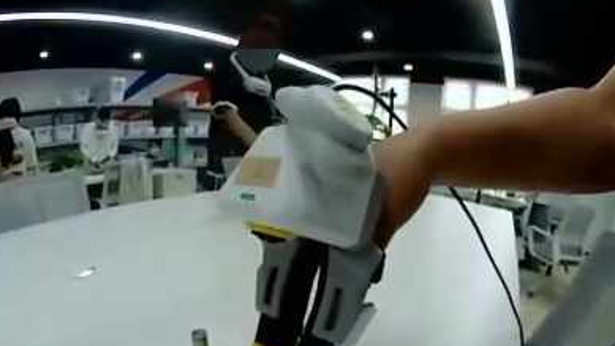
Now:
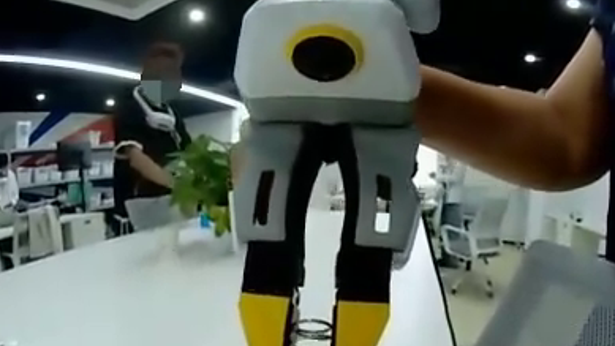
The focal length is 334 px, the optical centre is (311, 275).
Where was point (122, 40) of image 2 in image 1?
[221, 7]
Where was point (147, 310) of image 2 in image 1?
[242, 254]
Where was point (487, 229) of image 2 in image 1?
[572, 236]
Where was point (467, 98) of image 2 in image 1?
moved
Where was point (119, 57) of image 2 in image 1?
[217, 23]
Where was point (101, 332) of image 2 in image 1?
[196, 267]
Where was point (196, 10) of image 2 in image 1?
out of view
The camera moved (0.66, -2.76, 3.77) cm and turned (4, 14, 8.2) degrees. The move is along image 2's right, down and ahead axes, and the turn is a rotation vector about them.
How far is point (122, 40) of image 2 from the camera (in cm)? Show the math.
Match in image 1: (221, 7)
Lens distortion: too large to triangulate
Estimated depth: about 275.5 cm
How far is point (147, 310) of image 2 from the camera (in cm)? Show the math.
Match in image 1: (242, 254)
Lens distortion: too large to triangulate
Estimated depth: about 49.8 cm
